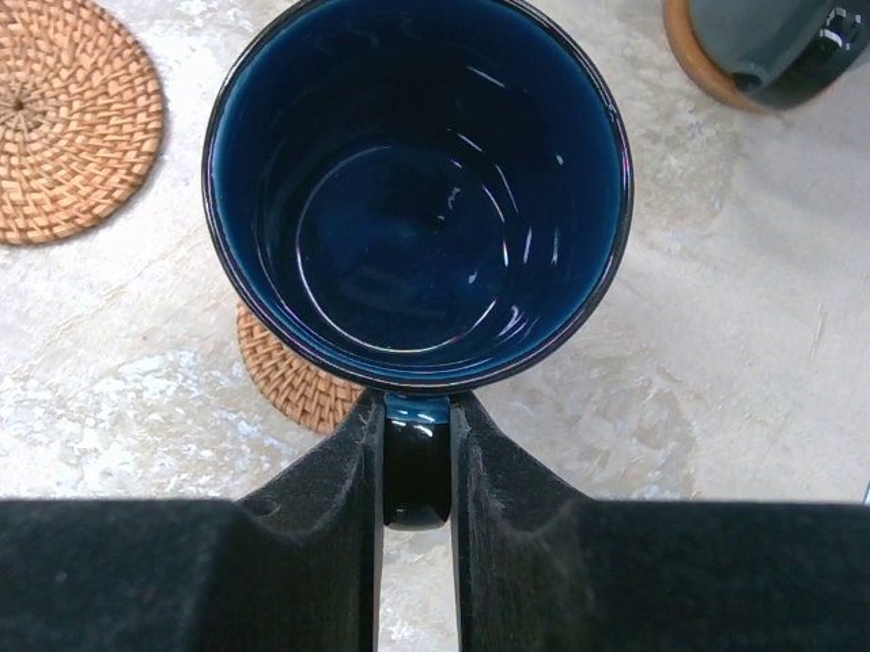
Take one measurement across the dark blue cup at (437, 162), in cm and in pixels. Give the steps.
Actual size ~ 8.9 cm
Edge pixels: (271, 329), (566, 34)
Apparent size = sqrt((566 - 271)**2 + (329 - 34)**2) = 417 px
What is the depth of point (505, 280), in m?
0.177
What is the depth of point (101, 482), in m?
0.228
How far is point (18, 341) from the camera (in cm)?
22.9
